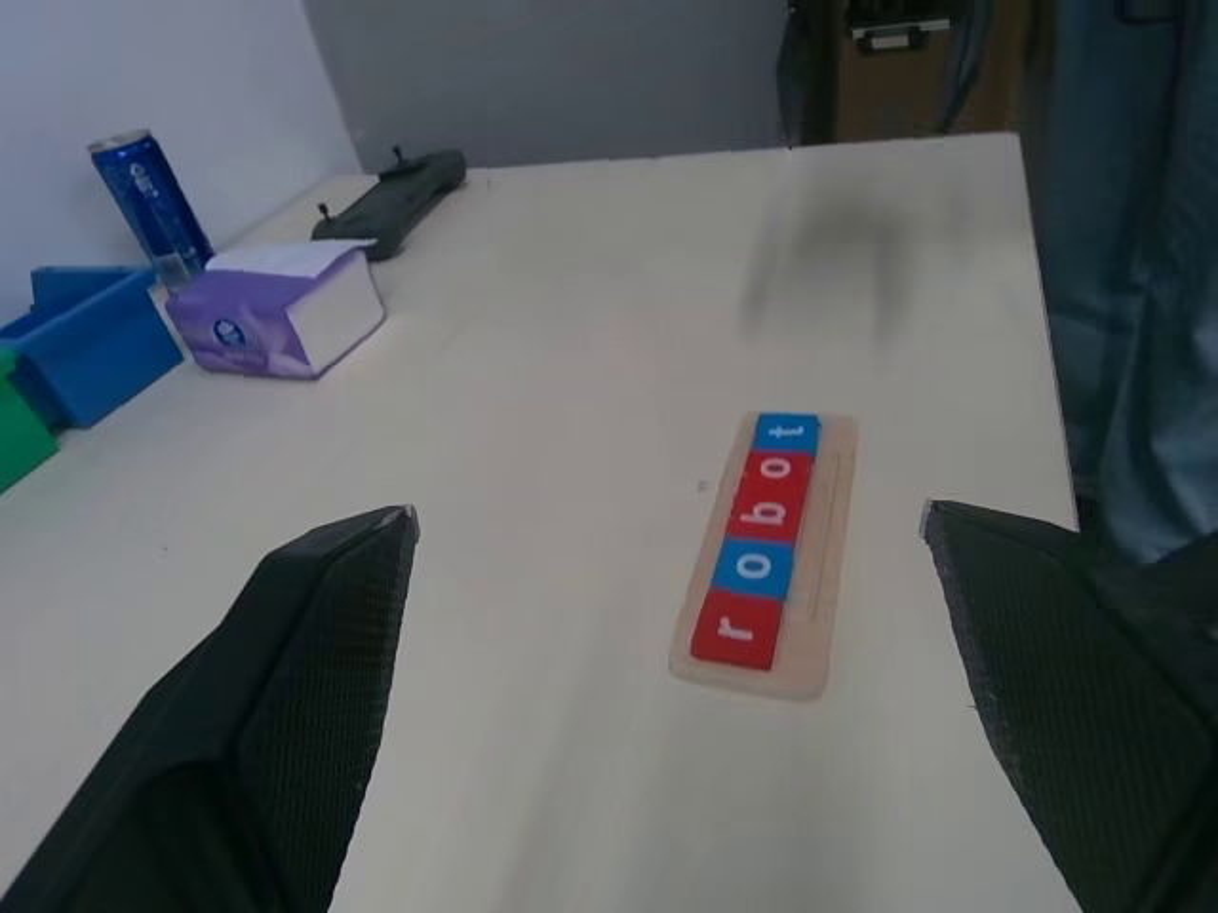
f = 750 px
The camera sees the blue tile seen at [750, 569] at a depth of 31.1 centimetres.
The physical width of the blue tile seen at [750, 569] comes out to 3.0 centimetres.
